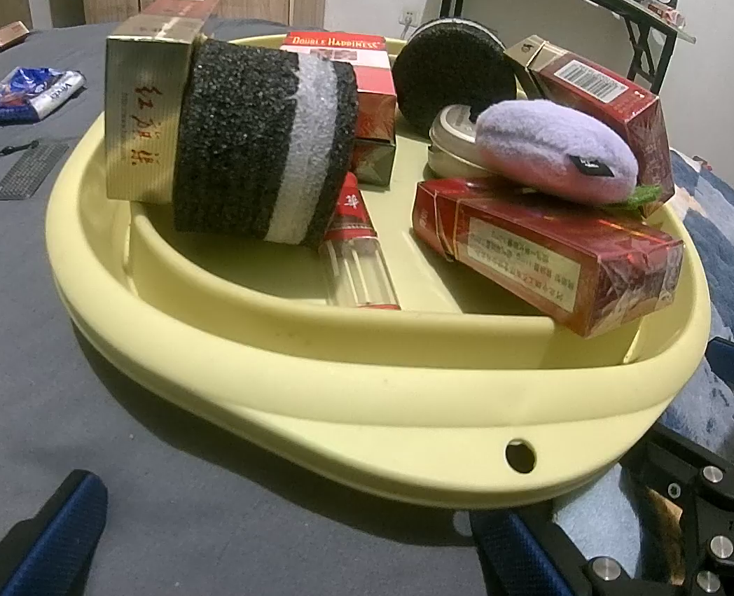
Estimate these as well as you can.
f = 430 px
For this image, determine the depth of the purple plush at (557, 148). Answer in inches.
Looks like 4.7 inches.
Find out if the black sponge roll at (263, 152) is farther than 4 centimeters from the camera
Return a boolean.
True
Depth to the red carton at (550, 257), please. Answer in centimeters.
10.6 centimeters or so.
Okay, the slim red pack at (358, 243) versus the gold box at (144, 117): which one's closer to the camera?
Closer: the gold box
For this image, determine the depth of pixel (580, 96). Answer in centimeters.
Close to 16.1 centimeters.
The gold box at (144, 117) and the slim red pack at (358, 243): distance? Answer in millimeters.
Close to 76 millimeters.
